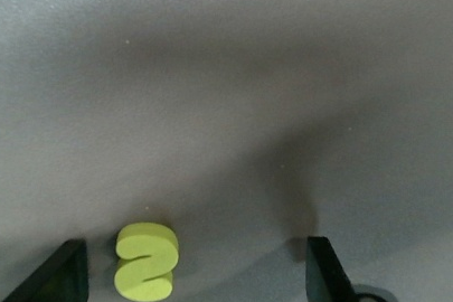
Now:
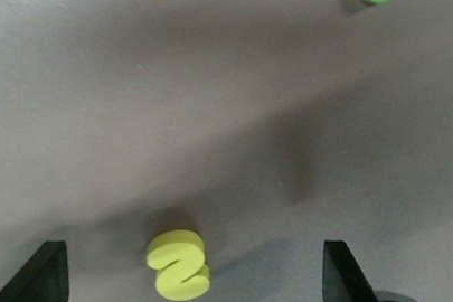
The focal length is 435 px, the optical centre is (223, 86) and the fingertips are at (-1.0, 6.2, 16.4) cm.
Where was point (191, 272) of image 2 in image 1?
[159, 273]
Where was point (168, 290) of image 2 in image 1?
[125, 286]
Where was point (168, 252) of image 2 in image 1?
[141, 243]
